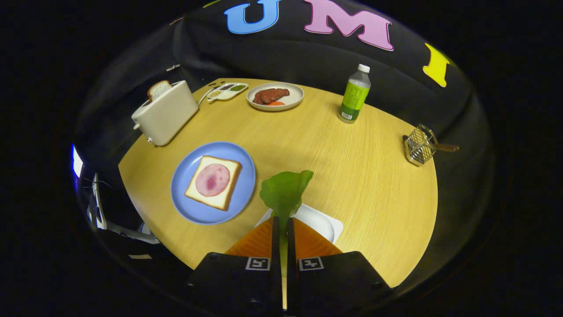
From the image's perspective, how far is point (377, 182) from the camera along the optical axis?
10.98 inches

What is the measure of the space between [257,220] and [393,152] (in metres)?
0.403

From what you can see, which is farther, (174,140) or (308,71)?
(308,71)

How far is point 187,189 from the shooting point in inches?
9.62

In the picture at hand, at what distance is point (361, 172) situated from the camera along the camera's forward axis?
0.295 meters

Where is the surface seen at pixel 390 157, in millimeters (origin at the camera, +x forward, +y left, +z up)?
(317, -286, 20)

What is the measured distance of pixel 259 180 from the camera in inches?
11.36

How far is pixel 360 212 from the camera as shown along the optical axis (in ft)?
0.792

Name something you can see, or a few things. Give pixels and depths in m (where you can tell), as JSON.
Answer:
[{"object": "green bottle", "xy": [354, 94], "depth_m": 0.301}, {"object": "white tray", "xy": [320, 221], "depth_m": 0.222}, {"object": "green leaf", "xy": [285, 190]}, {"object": "cream toaster", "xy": [169, 115], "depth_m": 0.310}, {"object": "small white condiment dish", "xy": [227, 91], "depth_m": 0.497}, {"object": "wire basket", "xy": [420, 144]}]

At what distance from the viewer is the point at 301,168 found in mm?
305

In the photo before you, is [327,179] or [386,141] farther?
[386,141]

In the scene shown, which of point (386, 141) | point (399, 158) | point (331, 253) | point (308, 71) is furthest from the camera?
point (308, 71)

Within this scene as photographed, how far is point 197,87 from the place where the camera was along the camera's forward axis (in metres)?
0.819

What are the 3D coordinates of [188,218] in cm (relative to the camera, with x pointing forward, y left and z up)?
(20.7, 18.1, -11.6)

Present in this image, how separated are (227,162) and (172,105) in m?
0.310

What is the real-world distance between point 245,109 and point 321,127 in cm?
25.8

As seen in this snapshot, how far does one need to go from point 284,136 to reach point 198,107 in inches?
16.21

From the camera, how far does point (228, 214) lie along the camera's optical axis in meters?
0.234
